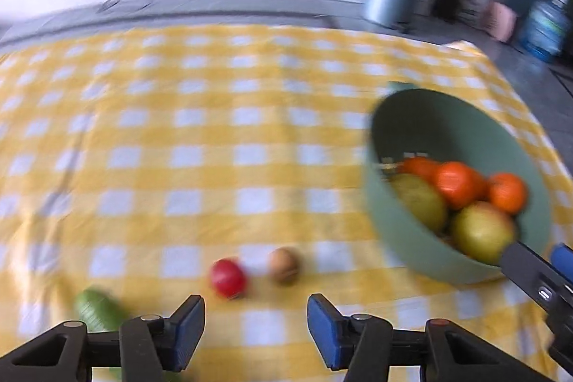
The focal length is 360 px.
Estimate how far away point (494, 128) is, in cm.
30.6
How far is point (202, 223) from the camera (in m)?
0.306
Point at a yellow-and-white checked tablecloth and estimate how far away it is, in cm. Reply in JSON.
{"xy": [140, 167], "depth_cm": 33.4}
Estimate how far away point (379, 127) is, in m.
0.300
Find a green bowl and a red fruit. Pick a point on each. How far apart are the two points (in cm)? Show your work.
Green bowl: at (406, 243), depth ~ 24.9 cm
Red fruit: at (228, 277), depth ~ 25.9 cm
Difference across the image ~ 13.5 cm
Depth difference = 25.9 - 24.9 = 1.0 cm
Total distance = sqrt(difference across the image**2 + depth difference**2) = sqrt(13.5**2 + 1.0**2) = 13.5 cm
